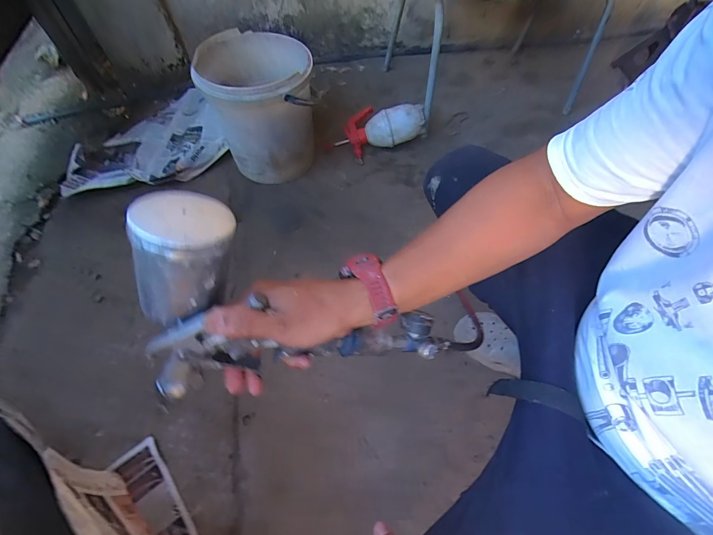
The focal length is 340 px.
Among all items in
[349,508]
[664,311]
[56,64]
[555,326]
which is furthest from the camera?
[56,64]

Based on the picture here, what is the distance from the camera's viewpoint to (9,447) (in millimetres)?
421

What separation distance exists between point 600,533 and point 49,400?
973 mm

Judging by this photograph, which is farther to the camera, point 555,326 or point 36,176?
point 36,176

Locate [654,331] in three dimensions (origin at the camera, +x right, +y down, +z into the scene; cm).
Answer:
(25.3, 5.4, 29.0)

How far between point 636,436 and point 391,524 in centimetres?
45.5

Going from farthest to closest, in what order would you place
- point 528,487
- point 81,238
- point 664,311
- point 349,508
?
point 81,238 > point 349,508 > point 528,487 > point 664,311

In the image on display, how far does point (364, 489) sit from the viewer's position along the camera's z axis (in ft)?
2.10

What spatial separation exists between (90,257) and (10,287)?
0.648 feet

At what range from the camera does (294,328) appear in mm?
292

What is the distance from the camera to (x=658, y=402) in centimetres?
25.9

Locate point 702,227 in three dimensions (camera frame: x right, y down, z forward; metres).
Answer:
(0.245, -0.029, 0.242)

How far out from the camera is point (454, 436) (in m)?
0.69

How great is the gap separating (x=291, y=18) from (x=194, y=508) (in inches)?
50.93

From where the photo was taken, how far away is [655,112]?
0.24m

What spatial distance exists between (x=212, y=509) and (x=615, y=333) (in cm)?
71.6

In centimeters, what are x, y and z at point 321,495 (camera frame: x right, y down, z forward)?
(-6.6, 42.9, 64.3)

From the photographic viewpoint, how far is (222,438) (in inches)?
27.45

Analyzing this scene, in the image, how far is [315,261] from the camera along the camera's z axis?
0.90 metres

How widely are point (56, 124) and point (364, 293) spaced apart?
134.5 cm

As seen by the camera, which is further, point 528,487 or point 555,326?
point 555,326

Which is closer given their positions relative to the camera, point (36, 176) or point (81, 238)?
point (81, 238)

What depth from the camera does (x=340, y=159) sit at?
1.07 metres
